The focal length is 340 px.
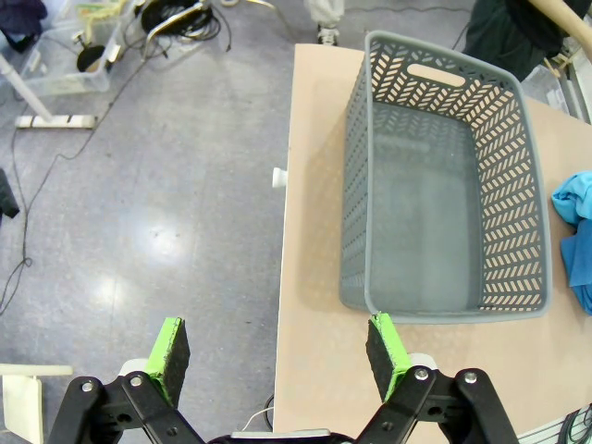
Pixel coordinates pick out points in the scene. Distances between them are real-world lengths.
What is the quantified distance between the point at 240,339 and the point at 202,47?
4.377 ft

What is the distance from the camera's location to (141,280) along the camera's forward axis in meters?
1.166

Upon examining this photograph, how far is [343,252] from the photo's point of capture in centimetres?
37.4

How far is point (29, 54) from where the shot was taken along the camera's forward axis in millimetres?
1350

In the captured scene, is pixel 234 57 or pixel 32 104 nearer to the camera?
pixel 32 104

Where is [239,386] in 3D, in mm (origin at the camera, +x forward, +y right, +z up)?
(1121, -213, -596)

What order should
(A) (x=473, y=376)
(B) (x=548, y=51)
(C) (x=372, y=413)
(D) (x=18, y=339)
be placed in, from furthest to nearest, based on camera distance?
1. (D) (x=18, y=339)
2. (B) (x=548, y=51)
3. (C) (x=372, y=413)
4. (A) (x=473, y=376)

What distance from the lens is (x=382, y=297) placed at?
15.13 inches

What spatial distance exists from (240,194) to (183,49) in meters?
0.821

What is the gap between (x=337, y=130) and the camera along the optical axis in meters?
0.430

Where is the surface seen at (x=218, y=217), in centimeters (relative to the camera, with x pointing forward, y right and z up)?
(125.7, -29.9, 2.1)

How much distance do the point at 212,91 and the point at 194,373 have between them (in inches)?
46.09

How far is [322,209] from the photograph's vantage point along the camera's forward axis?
402 millimetres

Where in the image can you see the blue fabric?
[575,223]

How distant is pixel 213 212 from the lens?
4.132 feet

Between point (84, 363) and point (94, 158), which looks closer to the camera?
point (84, 363)

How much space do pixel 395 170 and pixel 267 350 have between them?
0.945m

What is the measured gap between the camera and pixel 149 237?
1.208 metres
